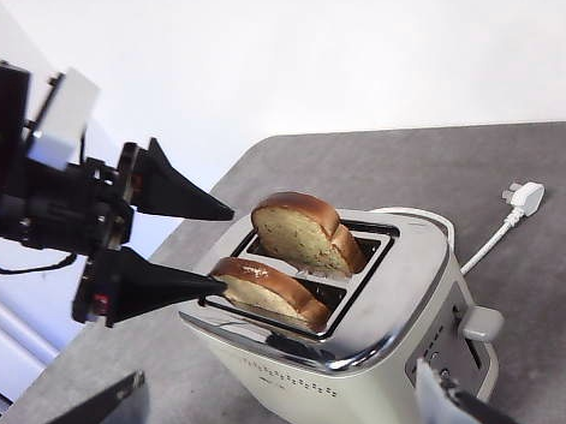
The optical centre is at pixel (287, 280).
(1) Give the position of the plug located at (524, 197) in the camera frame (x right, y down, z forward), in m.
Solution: (0.271, -0.095, 0.621)
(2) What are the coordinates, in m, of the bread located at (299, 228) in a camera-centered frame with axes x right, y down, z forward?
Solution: (0.011, -0.044, 0.458)
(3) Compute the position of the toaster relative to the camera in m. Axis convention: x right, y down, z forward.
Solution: (0.036, 0.069, 0.378)
